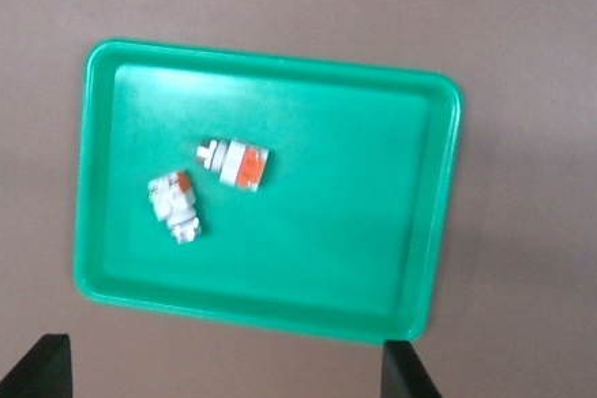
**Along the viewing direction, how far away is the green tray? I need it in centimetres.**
about 50.8 centimeters

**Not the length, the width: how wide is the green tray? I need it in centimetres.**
about 33.5 centimeters

